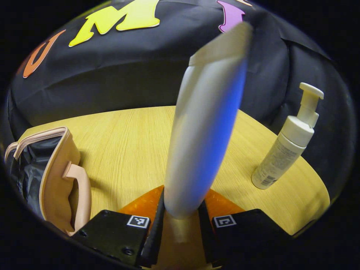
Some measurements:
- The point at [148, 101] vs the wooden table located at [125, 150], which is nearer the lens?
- the wooden table located at [125, 150]
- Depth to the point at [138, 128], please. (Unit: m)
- 0.269 metres
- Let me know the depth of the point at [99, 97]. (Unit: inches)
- 12.4 inches
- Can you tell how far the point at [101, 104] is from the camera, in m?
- 0.333 metres
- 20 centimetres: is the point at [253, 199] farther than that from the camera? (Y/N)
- N
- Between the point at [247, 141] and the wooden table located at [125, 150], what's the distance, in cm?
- 25.5 centimetres
